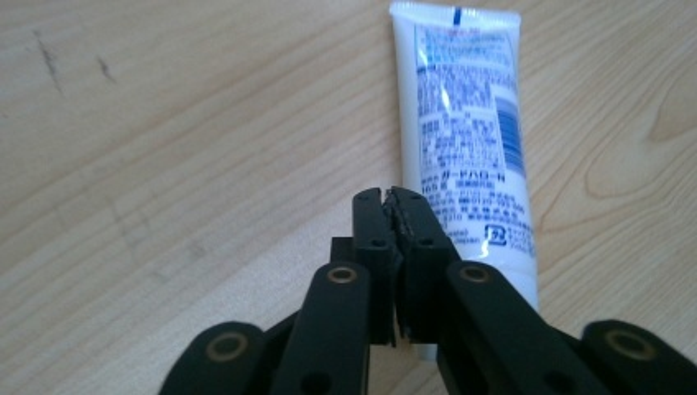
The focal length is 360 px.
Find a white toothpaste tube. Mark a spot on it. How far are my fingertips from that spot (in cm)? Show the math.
Where the fingertips would meet: at (379, 221), depth ≈ 11.4 cm
White toothpaste tube: at (456, 43), depth ≈ 14.9 cm
Forward = object depth - fingertip depth = 14.9 - 11.4 = 3.5 cm
Right of the fingertips ≈ 3.5 cm
Down from the fingertips ≈ -7.2 cm
Total distance = √(forward² + right² + down²) = √(3.5² + 3.5² + (-7.2)²) = 8.7 cm
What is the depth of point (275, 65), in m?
0.166
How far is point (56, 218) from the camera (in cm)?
14.0
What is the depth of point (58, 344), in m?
0.125
